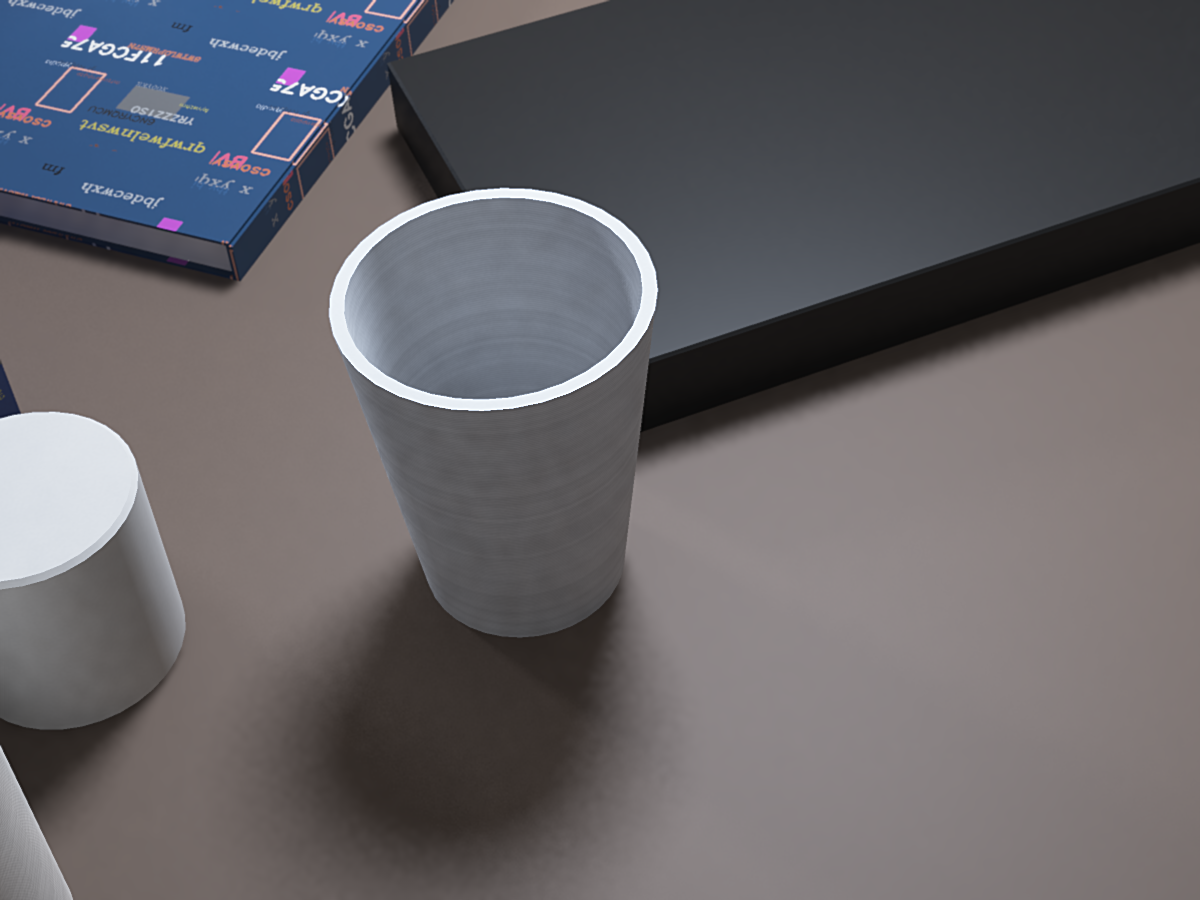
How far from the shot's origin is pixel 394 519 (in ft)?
1.528

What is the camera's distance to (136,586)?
413 millimetres

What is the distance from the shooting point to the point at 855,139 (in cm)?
51.8

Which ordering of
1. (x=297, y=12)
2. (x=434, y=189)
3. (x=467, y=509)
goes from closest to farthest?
(x=467, y=509) < (x=434, y=189) < (x=297, y=12)

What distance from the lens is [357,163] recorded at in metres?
0.561

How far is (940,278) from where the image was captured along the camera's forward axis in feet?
1.593

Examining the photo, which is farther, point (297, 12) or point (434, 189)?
point (297, 12)

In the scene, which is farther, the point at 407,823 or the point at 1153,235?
the point at 1153,235

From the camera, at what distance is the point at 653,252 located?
19.33 inches

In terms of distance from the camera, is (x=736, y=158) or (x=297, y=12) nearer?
(x=736, y=158)

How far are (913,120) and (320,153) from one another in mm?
167

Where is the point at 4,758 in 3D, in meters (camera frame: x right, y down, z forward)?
(-0.110, 0.057, 0.360)

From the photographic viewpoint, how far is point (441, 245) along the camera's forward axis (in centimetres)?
41.9

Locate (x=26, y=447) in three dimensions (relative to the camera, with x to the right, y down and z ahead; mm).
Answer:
(-123, -1, 417)

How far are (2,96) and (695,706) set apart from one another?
0.957ft

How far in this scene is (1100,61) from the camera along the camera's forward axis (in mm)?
536

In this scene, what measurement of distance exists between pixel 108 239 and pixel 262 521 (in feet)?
0.389

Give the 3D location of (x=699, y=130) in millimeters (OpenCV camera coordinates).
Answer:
(27, -86, 524)

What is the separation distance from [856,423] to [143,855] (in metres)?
0.198

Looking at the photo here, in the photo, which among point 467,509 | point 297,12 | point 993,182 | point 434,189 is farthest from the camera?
point 297,12

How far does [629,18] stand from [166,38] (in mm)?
141

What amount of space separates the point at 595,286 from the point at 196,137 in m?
0.182

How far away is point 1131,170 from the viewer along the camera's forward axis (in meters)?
0.504
